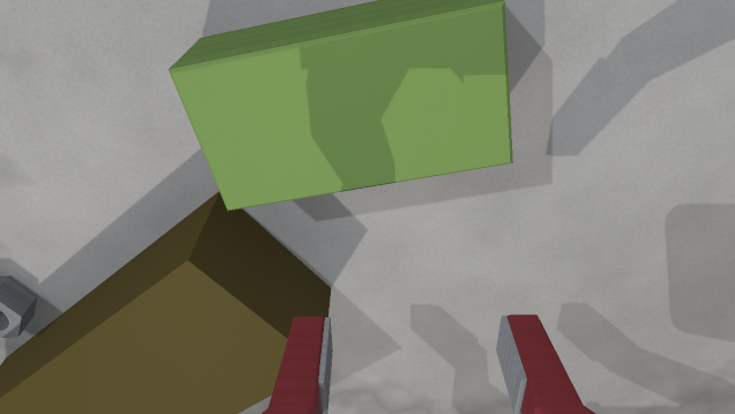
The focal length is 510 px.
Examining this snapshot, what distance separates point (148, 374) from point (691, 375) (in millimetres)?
197

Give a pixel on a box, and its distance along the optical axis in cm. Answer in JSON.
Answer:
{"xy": [350, 98], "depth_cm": 11.1}

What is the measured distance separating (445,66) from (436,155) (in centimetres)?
2.1

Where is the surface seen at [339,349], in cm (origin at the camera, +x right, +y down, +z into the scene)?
(-1.1, 5.3, 19.3)

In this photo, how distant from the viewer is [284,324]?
14.4 cm

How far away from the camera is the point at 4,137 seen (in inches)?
5.72

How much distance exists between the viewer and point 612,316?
0.182m

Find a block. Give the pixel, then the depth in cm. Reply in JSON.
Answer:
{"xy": [172, 327], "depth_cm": 13.9}

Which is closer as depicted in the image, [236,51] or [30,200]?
[236,51]

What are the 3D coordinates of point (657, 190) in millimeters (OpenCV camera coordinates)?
(87, -5, 153)

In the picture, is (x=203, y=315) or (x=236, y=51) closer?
(x=236, y=51)

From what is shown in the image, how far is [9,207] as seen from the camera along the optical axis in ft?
0.520

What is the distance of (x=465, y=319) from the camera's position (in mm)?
183

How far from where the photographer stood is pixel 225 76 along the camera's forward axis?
108 millimetres

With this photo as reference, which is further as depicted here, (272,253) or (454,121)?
(272,253)

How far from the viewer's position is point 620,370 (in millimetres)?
198

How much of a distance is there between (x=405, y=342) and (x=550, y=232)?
67 millimetres

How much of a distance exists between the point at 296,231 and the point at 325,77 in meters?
0.066

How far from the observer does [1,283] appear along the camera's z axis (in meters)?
0.170
